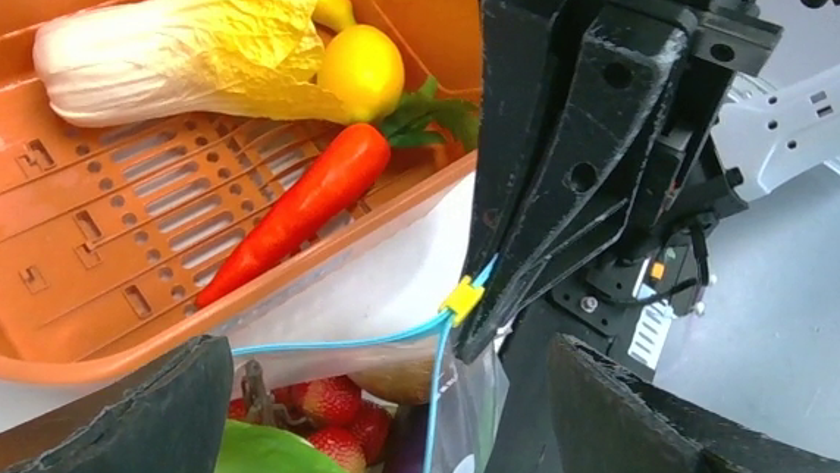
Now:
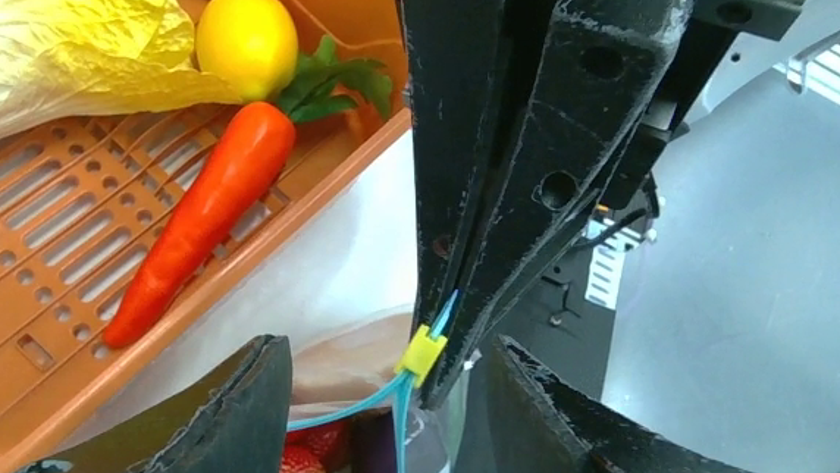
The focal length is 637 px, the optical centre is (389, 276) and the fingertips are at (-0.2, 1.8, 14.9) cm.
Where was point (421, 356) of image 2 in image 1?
[461, 299]
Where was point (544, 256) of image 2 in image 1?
[575, 246]
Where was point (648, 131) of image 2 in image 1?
[666, 150]
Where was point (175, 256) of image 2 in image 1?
[270, 240]
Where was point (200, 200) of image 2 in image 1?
[300, 197]
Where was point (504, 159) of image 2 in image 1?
[544, 152]
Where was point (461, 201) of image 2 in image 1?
[509, 182]
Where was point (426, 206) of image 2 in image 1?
[483, 183]
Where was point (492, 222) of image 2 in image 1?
[531, 200]
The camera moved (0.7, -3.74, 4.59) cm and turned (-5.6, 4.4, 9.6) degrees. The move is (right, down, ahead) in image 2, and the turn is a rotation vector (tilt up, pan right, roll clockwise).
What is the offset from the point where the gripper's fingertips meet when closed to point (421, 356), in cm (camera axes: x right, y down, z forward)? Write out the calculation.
Same point in image 1: (461, 299)
Lens distortion: small
Corrected for the turn = (461, 299) rotated by (5.6, -4.4, -9.6) degrees = (410, 229)
Parallax in y = 229 - 356 = -127 px
Pixels from centre = 229 - 276 = -47 px
Depth = (focal length * move down - pixels from centre * move ahead) / parallax = (637 * (-3.74) - (-47) * 4.59) / (-127) = (-2382.38 - (-215.73)) / (-127) = -2166.65 / (-127) = 17.1 cm
Right of the camera = (x - centre x) * depth / focal length = (421 - 389) * 17.1 / 637 = 0.9 cm
Down from the camera = (y - centre y) * depth / focal length = (356 - 276) * 17.1 / 637 = 2.1 cm
From the fingertips = (right, down, depth) - fingertips = (0.9, 2.1, 17.1) - (-0.2, 1.8, 14.9) = (1.1, 0.3, 2.2) cm
Between the fingers? maybe
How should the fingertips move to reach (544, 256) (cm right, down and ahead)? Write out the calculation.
Same point in image 1: (575, 246)
Lens distortion: small
Corrected for the turn = (575, 246) rotated by (5.6, -4.4, -9.6) degrees = (512, 158)
Parallax in y = 158 - 256 = -98 px
Pixels from centre = 158 - 276 = -118 px
Depth = (focal length * move down - pixels from centre * move ahead) / parallax = (637 * (-3.74) - (-118) * 4.59) / (-98) = (-2382.38 - (-541.62)) / (-98) = -1840.76 / (-98) = 18.8 cm
Right of the camera = (x - centre x) * depth / focal length = (544 - 389) * 18.8 / 637 = 4.6 cm
Down from the camera = (y - centre y) * depth / focal length = (256 - 276) * 18.8 / 637 = -0.6 cm
From the fingertips = (right, down, depth) - fingertips = (4.6, -0.6, 18.8) - (-0.2, 1.8, 14.9) = (4.8, -2.4, 3.9) cm
Between the fingers? no
